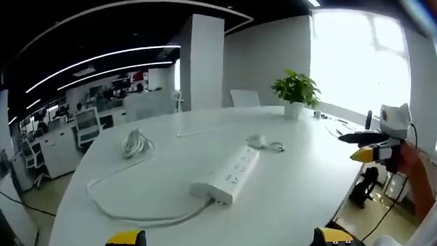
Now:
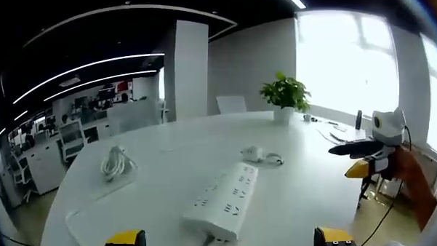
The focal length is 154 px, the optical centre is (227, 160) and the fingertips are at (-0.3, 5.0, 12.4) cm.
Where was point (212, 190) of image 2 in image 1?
[217, 164]
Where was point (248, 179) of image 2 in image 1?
[249, 158]
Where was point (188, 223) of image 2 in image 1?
[194, 186]
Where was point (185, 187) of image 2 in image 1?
[194, 164]
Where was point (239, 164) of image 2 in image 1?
[243, 147]
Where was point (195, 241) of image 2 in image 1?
[199, 201]
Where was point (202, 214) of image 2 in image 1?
[206, 180]
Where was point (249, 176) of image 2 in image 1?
[250, 156]
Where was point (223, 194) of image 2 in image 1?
[226, 168]
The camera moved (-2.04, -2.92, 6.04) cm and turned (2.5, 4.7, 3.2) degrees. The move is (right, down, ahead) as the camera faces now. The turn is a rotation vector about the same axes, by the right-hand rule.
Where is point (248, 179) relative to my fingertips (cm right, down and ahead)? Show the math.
Same point in image 1: (249, 158)
Lens distortion: small
With the camera's turn undone = (249, 158) rotated by (-2.5, -4.7, -3.2) degrees = (236, 164)
Parallax in y = 164 - 179 = -15 px
Pixels from centre = 164 - 160 = 4 px
Depth = (focal length * move down - pixels from centre * move ahead) / parallax = (154 * (-2.92) - 4 * 6.04) / (-15) = (-449.68 - 24.16) / (-15) = -473.84 / (-15) = 31.6 cm
Right of the camera = (x - centre x) * depth / focal length = (248 - 227) * 31.6 / 154 = 4.3 cm
Down from the camera = (y - centre y) * depth / focal length = (179 - 160) * 31.6 / 154 = 3.9 cm
From the fingertips = (right, down, depth) - fingertips = (4.3, 3.9, 31.6) - (-0.3, 5.0, 12.4) = (4.6, -1.1, 19.2) cm
Is that point where the fingertips would close? no
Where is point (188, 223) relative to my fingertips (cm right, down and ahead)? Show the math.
Same point in image 1: (194, 186)
Lens distortion: too large to triangulate
Depth ≈ 21.6 cm
Right of the camera ≈ -5.8 cm
Down from the camera ≈ 9.5 cm
From the fingertips = (right, down, depth) - fingertips = (-5.8, 9.5, 21.6) - (-0.3, 5.0, 12.4) = (-5.5, 4.5, 9.2) cm
Is that point where the fingertips would close? no
